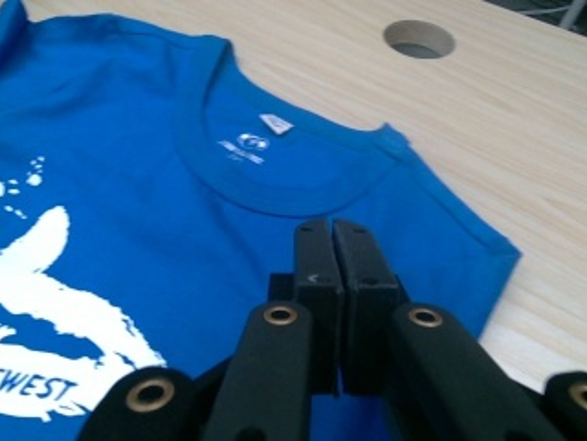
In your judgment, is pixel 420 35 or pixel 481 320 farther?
pixel 420 35

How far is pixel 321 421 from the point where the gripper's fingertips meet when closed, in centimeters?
5.2

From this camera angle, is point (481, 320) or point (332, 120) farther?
point (332, 120)

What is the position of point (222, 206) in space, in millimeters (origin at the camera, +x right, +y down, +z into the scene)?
(-32, -6, 183)

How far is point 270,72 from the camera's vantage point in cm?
24.8

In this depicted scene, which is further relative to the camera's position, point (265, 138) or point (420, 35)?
point (420, 35)

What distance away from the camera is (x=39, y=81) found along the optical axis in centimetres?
22.7

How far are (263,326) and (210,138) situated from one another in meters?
0.159

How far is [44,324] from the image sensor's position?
0.149 meters

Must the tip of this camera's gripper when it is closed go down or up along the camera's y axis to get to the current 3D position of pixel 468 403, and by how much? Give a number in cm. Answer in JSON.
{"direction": "down", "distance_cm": 1.7}

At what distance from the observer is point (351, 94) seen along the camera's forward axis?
0.239 meters

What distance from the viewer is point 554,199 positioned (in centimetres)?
19.6

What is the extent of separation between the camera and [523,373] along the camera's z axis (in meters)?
0.146

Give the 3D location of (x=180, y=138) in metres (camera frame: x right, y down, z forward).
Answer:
(-0.058, -0.042, 0.206)

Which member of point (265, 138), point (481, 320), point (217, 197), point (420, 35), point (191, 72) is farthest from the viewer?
point (420, 35)

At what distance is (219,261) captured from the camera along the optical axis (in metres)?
0.166

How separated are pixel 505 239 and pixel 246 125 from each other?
0.451 feet

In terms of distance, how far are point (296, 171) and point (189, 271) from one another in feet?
0.235

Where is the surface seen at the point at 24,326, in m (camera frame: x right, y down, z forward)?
(-0.101, 0.040, 0.148)

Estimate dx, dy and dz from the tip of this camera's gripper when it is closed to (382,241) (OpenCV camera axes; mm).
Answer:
(31, 3, 60)

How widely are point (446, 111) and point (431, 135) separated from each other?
0.96 inches

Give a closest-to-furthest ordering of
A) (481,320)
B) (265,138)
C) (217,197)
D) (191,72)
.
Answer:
1. (481,320)
2. (217,197)
3. (265,138)
4. (191,72)

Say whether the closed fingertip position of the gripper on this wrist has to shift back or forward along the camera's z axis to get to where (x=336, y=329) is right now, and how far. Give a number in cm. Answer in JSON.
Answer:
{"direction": "back", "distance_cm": 3.6}

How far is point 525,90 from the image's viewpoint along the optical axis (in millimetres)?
247

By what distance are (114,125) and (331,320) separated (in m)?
0.182

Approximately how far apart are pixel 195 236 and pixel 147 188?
3.7cm

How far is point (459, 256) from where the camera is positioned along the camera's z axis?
0.558 ft
